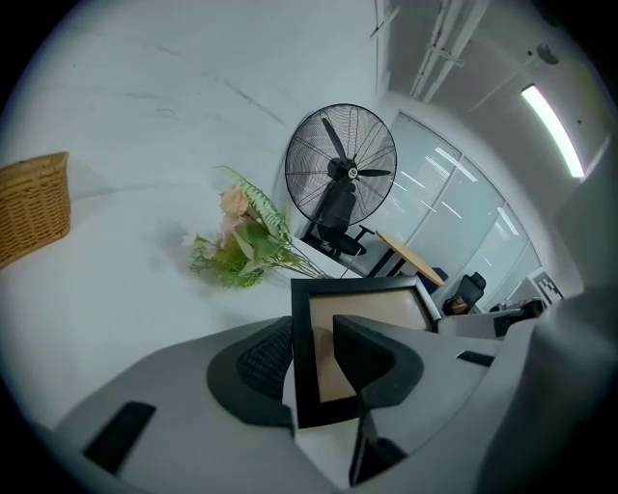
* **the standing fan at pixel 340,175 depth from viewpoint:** 81.0 cm
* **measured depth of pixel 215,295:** 14.8 cm
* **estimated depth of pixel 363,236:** 203.5 cm
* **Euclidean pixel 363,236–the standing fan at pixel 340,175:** 138.9 cm
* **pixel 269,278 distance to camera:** 21.6 cm
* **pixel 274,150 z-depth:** 57.1 cm
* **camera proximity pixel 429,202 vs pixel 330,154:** pixel 330,154
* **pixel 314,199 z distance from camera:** 88.8 cm
